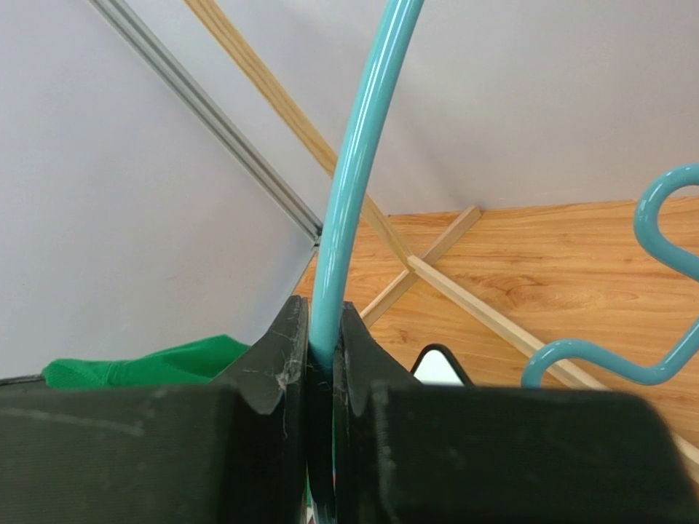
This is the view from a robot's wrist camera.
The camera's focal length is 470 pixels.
Query: How far does the camera sit from the point at column 65, row 324? A rough figure will do.
Result: 0.69m.
Query: How far away does the point at column 170, row 122 sit from the point where this was shot? A rough figure will do.
Result: 0.81m.
Query: What's the range from the camera to the point at column 665, row 229? A rough figure will do.
Result: 0.58m.
Query: How far is the point at column 170, row 122 from the point at column 68, row 297? A rough figure will do.
Result: 0.34m.
Query: What distance is there between the point at column 158, row 72 and the point at column 65, row 324? A rough figure will do.
Result: 0.45m.
